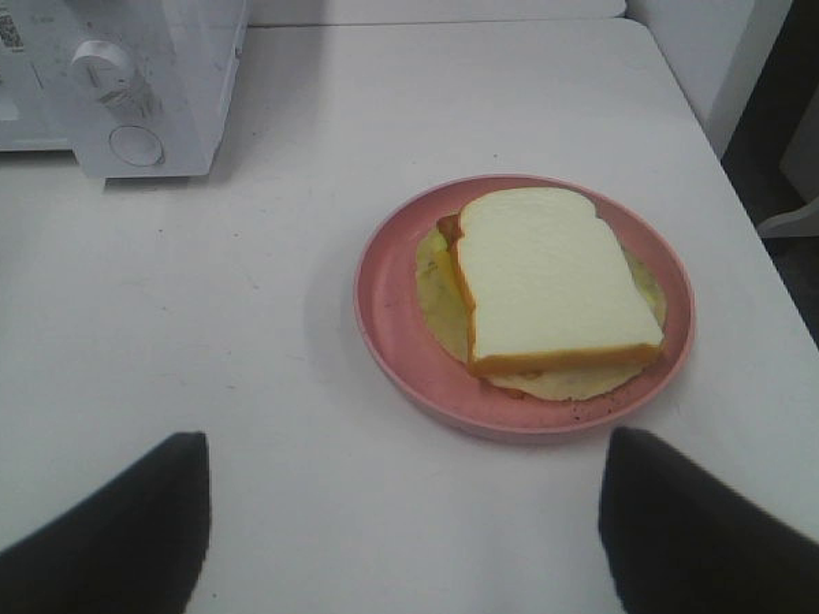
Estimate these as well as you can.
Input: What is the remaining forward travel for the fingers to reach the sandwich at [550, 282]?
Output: approx. 0.275 metres
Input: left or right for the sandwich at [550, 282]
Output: right
